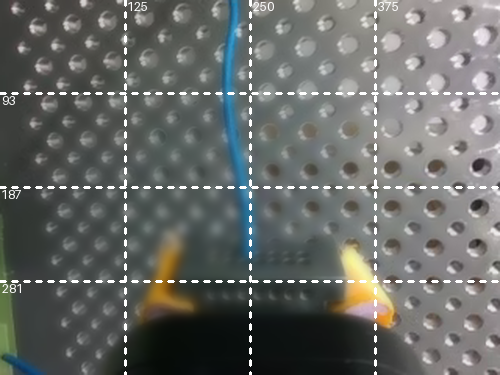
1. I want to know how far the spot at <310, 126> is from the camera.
About 23.8 cm.
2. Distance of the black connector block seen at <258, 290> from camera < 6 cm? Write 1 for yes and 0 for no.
0
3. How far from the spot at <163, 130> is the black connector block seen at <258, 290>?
roughly 15.7 cm
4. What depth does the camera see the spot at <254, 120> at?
24.0 cm.
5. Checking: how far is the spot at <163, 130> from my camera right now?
Roughly 25.0 cm from the viewpoint.
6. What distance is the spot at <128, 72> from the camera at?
Depth: 24.8 cm.
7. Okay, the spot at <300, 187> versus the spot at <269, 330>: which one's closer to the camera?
Going with the spot at <269, 330>.
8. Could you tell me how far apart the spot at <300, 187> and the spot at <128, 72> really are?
That's roughly 10.7 cm.
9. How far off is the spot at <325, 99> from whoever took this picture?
23.1 cm from the camera.
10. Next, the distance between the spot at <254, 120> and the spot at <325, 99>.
Best guess: 3.7 cm.
